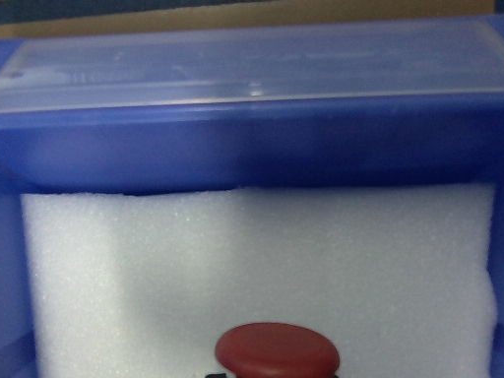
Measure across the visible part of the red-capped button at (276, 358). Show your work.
Actual size ≈ 3.7 cm
Opposite edges: (218, 358), (339, 358)
Apparent size = 339 - 218 = 121 px
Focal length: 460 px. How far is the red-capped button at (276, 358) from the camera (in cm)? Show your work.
Depth = focal length · actual size / apparent size = 460 · 3.7 / 121 = 14.1 cm
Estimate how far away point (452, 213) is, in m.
0.208
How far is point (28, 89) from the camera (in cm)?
16.0
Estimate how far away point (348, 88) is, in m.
0.156
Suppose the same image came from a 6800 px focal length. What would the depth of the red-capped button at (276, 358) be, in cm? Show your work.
Depth = focal length · actual size / apparent size = 6800 · 3.7 / 121 = 207.9 cm
